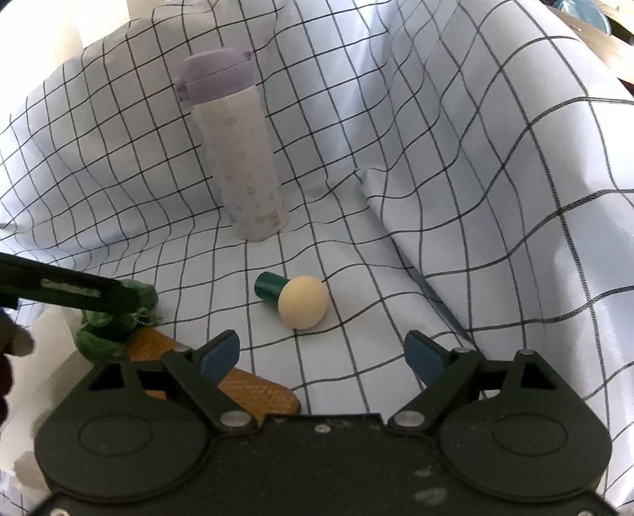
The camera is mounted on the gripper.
> The surface at (439,214) is how far from the camera? No need to be exact.
21 cm
> How far does the camera sit from the surface at (383,382)? No need to be exact.
16 cm
> What distance separates the surface at (226,237) from the camera? No need to be exact.
30 cm
